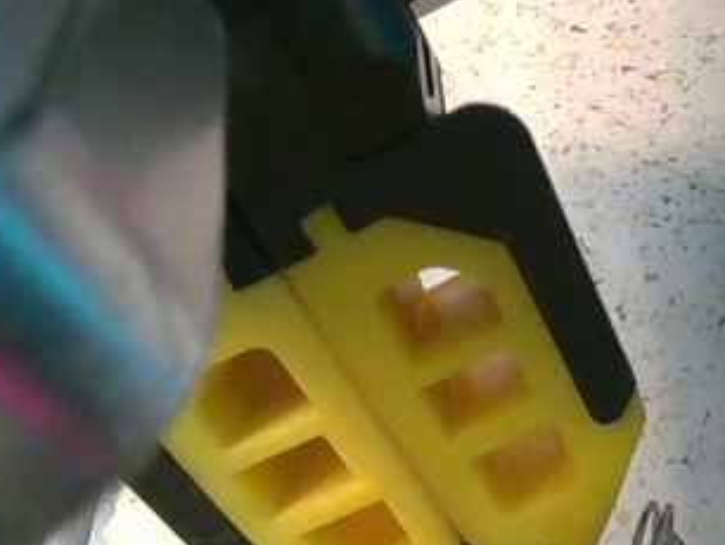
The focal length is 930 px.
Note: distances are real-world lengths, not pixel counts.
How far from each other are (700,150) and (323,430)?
199 millimetres

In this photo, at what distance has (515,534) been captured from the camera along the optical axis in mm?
104

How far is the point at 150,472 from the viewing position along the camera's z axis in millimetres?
96

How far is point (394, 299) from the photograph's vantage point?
3.62 inches

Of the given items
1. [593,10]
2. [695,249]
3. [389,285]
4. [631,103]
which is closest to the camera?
[389,285]

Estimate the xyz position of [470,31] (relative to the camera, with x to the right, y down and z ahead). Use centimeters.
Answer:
(3.8, -8.3, 31.8)

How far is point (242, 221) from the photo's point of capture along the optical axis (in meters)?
0.085

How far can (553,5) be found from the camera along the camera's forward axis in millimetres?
311

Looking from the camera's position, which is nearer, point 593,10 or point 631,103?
point 631,103

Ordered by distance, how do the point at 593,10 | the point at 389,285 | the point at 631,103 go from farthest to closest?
the point at 593,10
the point at 631,103
the point at 389,285

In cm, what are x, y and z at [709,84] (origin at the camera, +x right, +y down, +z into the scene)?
(10.5, -5.7, 27.0)

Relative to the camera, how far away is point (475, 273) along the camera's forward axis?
88mm

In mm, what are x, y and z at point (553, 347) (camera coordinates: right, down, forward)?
(19, 8, 92)

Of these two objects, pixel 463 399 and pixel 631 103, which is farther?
pixel 631 103

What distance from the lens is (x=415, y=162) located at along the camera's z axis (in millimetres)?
82

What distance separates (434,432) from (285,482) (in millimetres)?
17

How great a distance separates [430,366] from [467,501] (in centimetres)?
1.9

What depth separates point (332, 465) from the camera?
0.101 meters

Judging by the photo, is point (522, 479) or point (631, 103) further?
point (631, 103)

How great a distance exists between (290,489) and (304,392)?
0.014 meters

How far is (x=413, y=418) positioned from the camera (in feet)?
0.314

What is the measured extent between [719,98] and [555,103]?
5.0cm
